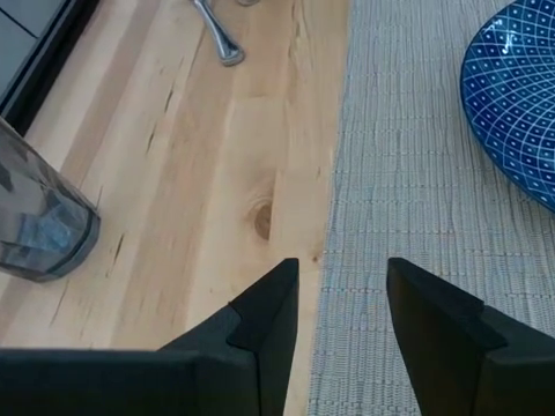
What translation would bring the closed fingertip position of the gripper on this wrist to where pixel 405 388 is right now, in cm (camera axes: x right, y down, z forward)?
(4.0, 6.5, 6.1)

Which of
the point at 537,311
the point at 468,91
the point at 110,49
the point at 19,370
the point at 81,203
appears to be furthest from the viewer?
the point at 110,49

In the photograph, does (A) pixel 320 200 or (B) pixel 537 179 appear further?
(A) pixel 320 200

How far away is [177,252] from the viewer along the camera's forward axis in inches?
9.47

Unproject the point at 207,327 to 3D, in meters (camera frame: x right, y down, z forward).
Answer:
(-0.012, 0.021, 0.066)

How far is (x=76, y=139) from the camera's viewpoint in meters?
0.322

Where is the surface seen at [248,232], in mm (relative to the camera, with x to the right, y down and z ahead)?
(-18, 15, 235)

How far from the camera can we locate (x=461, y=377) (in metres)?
0.063

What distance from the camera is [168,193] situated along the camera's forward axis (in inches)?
10.53

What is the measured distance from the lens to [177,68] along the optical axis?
1.114 ft

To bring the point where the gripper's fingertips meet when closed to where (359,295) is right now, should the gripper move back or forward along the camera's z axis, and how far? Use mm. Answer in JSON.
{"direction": "forward", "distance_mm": 89}

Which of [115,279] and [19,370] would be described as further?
[115,279]

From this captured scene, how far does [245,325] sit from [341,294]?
0.465 ft

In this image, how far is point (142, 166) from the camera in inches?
11.30

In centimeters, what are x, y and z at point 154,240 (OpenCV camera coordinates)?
(-7.9, 2.1, 25.0)

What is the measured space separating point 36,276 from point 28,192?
0.061m

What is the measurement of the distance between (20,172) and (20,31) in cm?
28.1

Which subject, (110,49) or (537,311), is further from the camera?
(110,49)

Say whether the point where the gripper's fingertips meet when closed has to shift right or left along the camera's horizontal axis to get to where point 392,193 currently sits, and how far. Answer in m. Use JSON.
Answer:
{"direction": "right", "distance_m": 0.050}

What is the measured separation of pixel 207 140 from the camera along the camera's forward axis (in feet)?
0.936

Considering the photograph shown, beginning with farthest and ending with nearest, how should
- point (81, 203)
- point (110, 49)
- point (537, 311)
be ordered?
point (110, 49)
point (81, 203)
point (537, 311)

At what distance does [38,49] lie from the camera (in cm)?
37.8

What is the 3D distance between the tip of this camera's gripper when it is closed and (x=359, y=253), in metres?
0.104

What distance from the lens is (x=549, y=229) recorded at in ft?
0.615

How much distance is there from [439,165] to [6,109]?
352 millimetres

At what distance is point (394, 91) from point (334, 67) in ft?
0.182

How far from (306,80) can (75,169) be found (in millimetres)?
192
